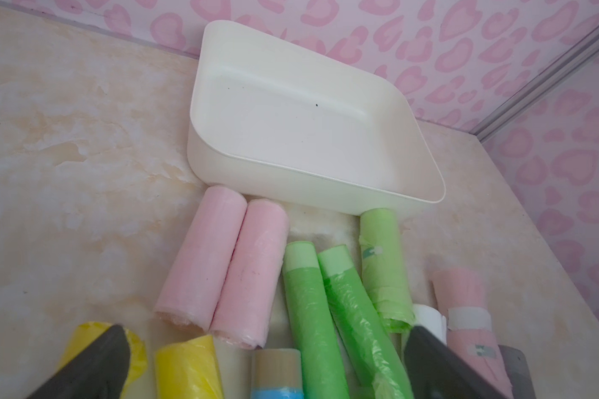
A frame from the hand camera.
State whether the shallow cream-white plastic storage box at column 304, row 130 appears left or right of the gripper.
right
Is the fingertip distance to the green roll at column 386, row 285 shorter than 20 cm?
No.
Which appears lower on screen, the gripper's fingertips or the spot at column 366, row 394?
The spot at column 366, row 394.
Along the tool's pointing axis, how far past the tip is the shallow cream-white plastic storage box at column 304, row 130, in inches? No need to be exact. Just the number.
15
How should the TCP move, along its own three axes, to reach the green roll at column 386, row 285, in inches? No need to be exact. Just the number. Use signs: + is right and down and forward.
(5, 6, 7)
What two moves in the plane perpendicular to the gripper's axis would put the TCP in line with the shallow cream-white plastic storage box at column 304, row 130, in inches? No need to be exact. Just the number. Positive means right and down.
(3, 2)
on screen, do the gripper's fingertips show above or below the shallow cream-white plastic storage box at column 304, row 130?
Below.
